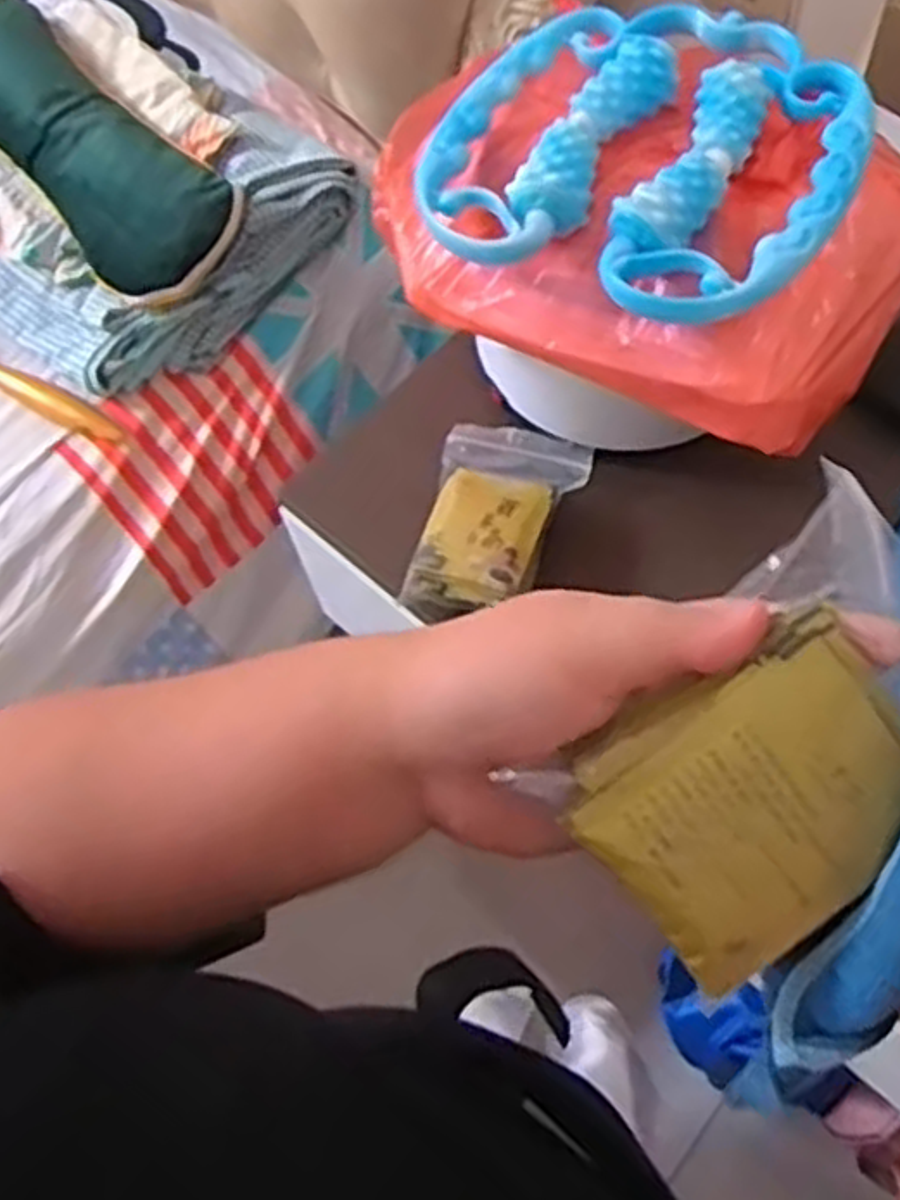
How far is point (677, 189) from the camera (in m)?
0.597
